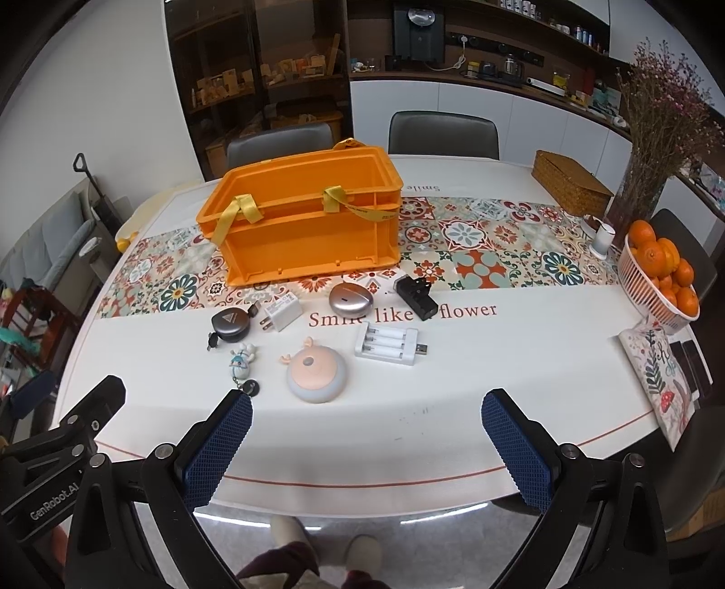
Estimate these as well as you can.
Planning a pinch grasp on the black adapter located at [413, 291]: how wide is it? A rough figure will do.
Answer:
4 cm
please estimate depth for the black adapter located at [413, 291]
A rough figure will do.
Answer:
About 38 cm from the camera.
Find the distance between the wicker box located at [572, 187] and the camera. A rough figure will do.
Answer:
Looks like 52 cm.
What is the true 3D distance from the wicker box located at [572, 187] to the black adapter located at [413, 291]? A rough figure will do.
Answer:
57 cm
